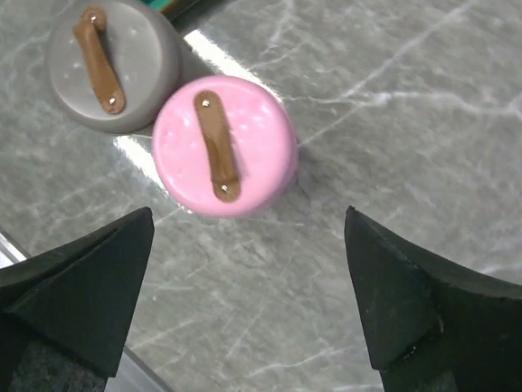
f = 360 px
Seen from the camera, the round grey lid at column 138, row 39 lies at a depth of 10.4 inches.
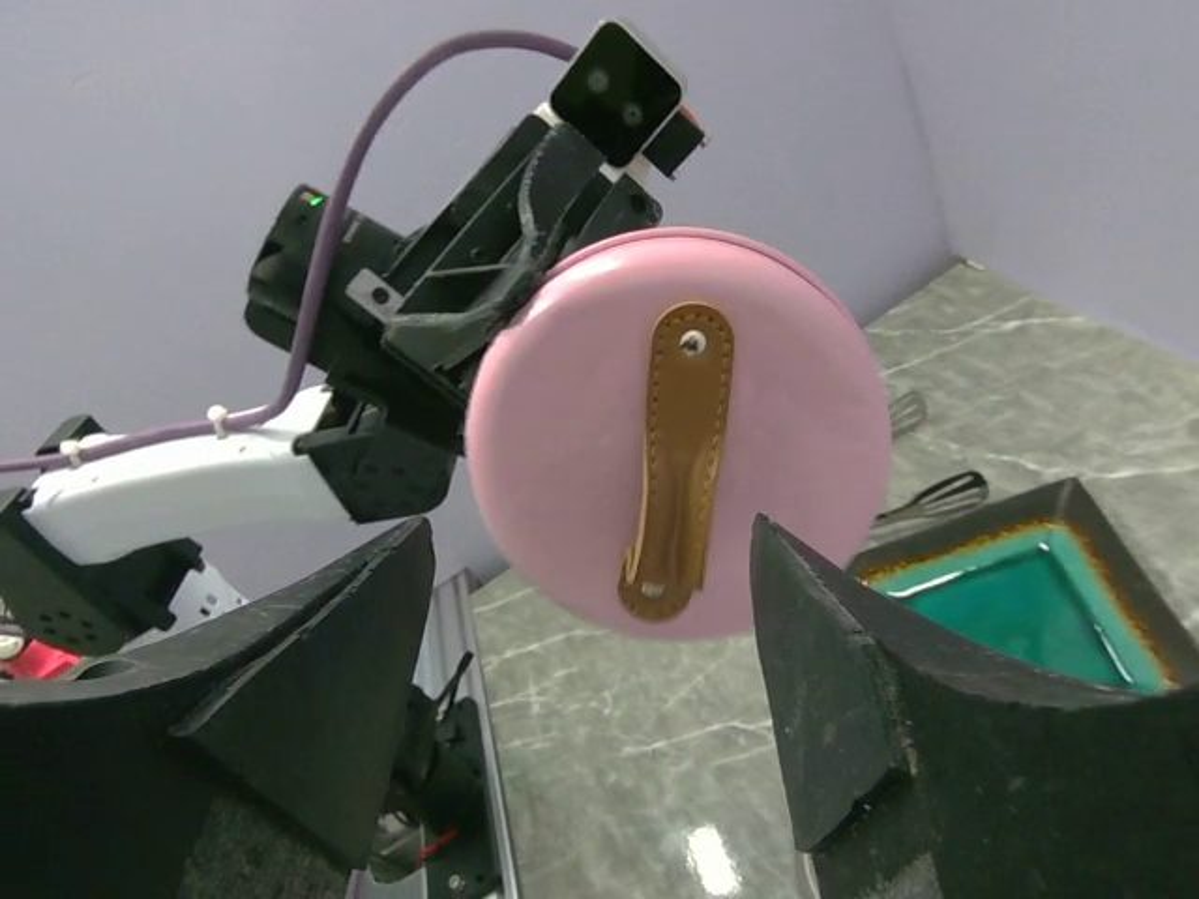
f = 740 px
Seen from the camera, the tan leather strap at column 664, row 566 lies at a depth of 7.2 inches.
